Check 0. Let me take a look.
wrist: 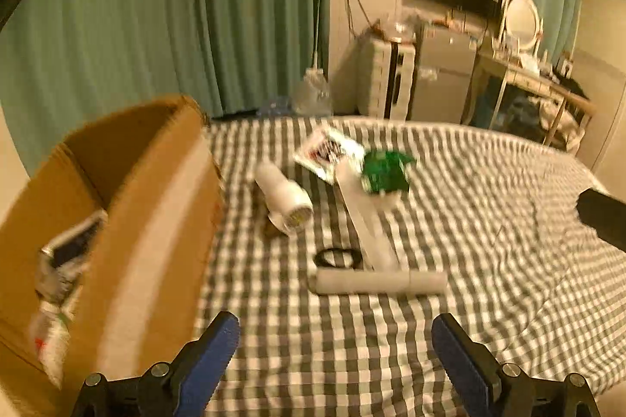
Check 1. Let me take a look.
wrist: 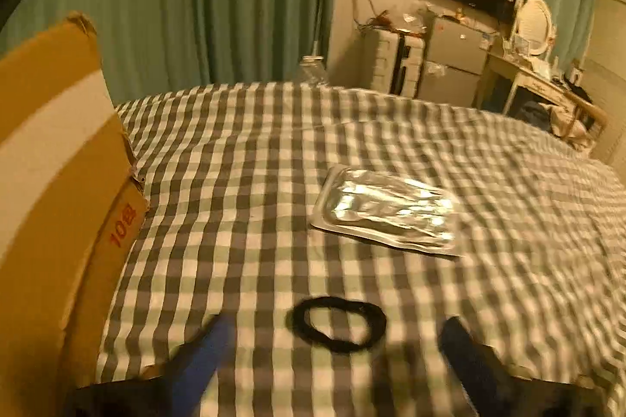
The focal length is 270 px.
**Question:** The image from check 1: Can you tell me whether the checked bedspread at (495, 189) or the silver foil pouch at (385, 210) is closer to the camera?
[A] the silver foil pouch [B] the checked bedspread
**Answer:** A

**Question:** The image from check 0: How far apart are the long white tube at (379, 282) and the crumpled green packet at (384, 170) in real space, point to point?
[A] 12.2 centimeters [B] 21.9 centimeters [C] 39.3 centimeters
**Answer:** A

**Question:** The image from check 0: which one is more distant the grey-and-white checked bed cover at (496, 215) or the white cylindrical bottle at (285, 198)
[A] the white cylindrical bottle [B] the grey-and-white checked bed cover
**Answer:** B

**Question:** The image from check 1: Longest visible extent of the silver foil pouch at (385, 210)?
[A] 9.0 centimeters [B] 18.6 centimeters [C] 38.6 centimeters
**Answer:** A

